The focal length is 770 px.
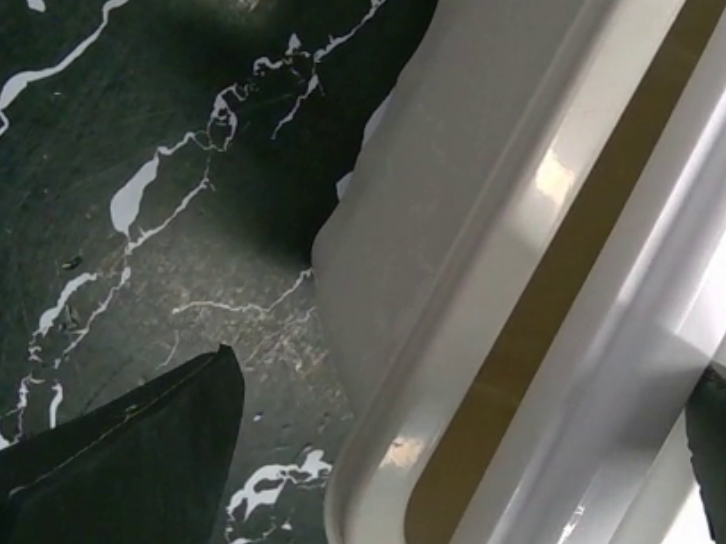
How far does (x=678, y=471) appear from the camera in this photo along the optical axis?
0.469 ft

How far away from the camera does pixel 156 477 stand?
0.114 meters

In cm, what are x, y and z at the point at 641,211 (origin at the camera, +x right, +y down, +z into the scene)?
(4.7, -1.0, 12.6)

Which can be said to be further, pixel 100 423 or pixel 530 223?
pixel 530 223

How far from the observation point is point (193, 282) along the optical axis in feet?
0.891

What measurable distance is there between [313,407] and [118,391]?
70mm

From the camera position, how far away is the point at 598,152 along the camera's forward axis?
0.440 feet

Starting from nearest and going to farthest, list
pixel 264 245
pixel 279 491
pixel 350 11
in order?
pixel 350 11
pixel 264 245
pixel 279 491

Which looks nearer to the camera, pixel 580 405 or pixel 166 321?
pixel 580 405

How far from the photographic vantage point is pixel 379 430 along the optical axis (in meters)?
0.145

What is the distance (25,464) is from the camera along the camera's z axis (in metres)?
0.095

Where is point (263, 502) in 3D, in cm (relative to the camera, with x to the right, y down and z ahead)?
(-3.8, 9.1, 31.2)

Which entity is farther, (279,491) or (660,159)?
(279,491)

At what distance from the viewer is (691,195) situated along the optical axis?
0.404ft

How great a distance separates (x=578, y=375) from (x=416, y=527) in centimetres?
4.7

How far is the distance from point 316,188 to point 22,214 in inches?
3.56

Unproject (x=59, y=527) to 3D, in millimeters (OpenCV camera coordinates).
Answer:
(-33, 28, 90)

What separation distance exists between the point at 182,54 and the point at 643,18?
0.156m

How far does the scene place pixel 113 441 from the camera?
0.103m

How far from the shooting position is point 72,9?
23.2cm

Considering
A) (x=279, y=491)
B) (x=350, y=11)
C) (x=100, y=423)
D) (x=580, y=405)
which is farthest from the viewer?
(x=279, y=491)

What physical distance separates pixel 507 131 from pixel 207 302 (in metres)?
0.156
